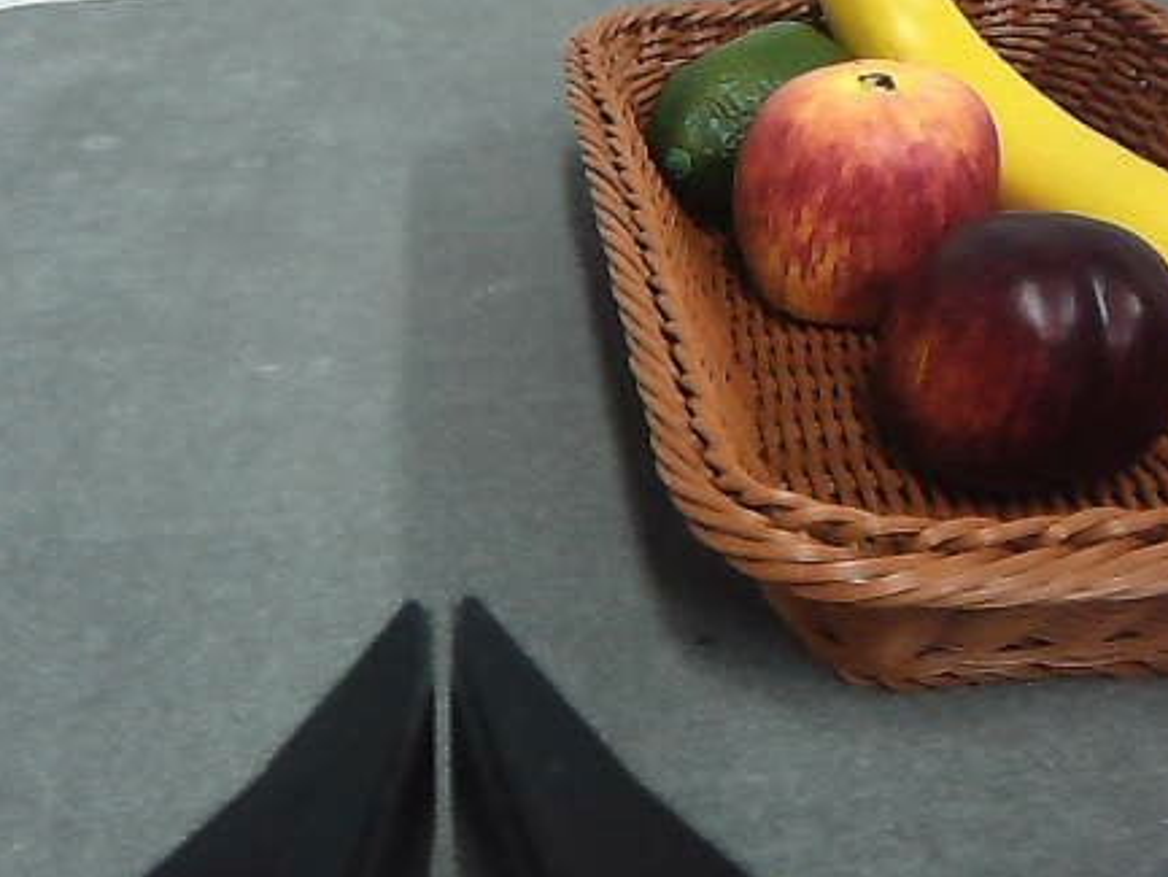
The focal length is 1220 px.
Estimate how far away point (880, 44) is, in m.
0.39
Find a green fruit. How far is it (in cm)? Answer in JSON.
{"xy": [708, 103], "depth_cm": 38.1}
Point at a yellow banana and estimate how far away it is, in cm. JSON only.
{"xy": [888, 4], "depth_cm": 39.2}
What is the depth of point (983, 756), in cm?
24.2
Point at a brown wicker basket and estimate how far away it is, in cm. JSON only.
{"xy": [1145, 570], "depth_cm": 20.2}
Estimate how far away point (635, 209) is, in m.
0.32
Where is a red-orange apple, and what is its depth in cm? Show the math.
Pixel: (869, 152)
Edge pixels: (753, 278), (955, 76)
Size in the image = √((955 - 753)² + (278 - 76)²) = 286 px
Real size ≈ 7.5 cm
Distance from the camera = focal length · real size / size in the image = 1220 · 7.5 / 286 = 32.0 cm
